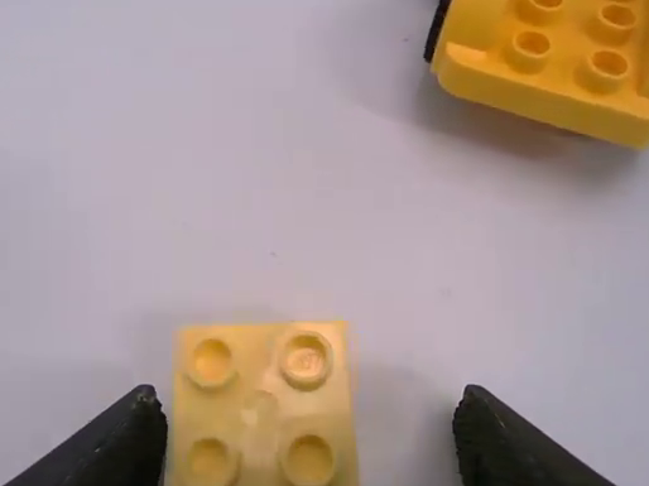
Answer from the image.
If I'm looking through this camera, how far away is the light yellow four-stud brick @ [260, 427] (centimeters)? 7.8 centimeters, roughly.
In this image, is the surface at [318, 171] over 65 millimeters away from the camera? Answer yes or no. yes
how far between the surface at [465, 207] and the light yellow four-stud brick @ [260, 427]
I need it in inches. About 3.0 inches apart.
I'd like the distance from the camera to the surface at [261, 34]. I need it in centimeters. Approximately 15.0 centimeters.
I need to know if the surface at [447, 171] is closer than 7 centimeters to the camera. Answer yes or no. no
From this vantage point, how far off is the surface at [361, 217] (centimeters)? 12.4 centimeters from the camera.
